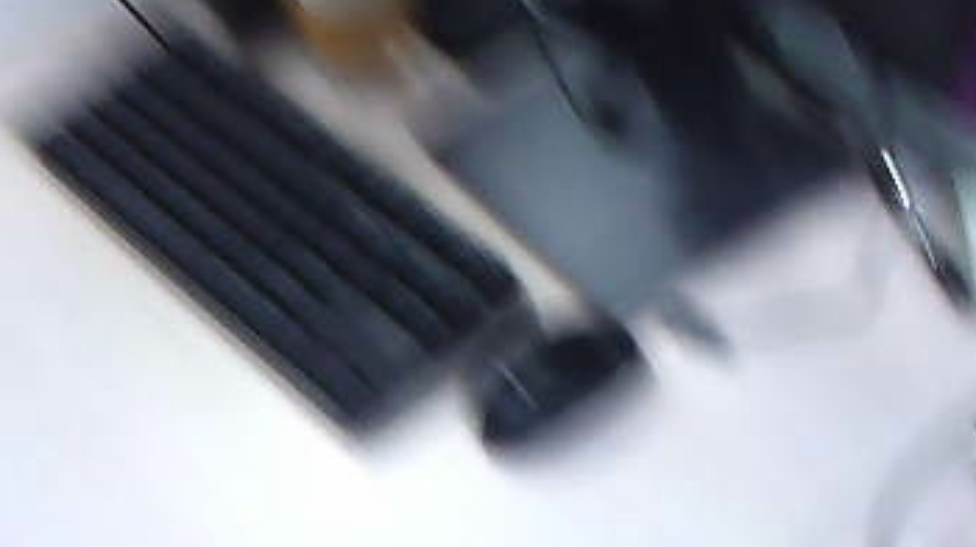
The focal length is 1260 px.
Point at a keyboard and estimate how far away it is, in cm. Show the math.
Location: (269, 246)
Edge pixels: (208, 310), (336, 138)
Apparent size = √((336 − 208)² + (310 − 138)²) = 214 px
Actual size ≈ 14.0 cm
Depth = focal length × actual size / apparent size = 1260 × 14.0 / 214 = 82.4 cm
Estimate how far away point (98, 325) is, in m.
0.783
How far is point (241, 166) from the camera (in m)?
0.822
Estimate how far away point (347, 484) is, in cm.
70.6
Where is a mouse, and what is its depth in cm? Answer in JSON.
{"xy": [556, 375], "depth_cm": 71.7}
